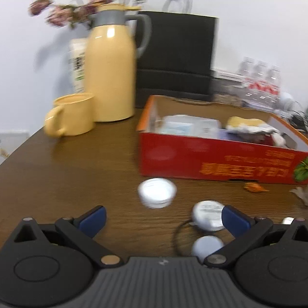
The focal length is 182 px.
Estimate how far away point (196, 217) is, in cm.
18.9
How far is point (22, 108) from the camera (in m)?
0.658
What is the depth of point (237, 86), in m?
0.502
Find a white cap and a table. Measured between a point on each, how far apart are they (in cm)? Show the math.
White cap: pixel (157, 192), depth ≈ 21.6 cm
Table: pixel (73, 170), depth ≈ 26.5 cm
Gap across the image ≈ 13.9 cm
Depth gap = 26.5 − 21.6 = 4.9 cm
Distance = √(gap across the image² + depth gap²) = √(13.9² + 4.9²) = 14.7 cm
